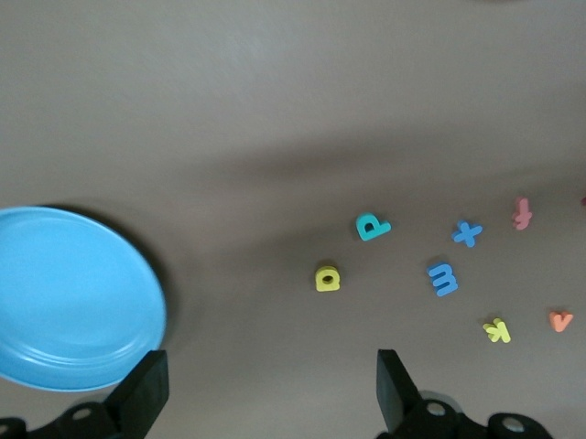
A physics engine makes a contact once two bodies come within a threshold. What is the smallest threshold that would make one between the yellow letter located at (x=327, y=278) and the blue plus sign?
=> 12.0 cm
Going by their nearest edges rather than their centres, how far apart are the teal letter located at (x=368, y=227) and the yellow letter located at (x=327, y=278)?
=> 4.1 cm
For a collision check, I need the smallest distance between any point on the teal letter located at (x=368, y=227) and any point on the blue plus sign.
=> 6.6 cm
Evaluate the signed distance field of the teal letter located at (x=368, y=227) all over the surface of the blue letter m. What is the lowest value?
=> 6.6 cm
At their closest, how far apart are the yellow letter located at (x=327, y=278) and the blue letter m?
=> 9.3 cm
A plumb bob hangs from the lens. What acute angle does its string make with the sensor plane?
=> 71°
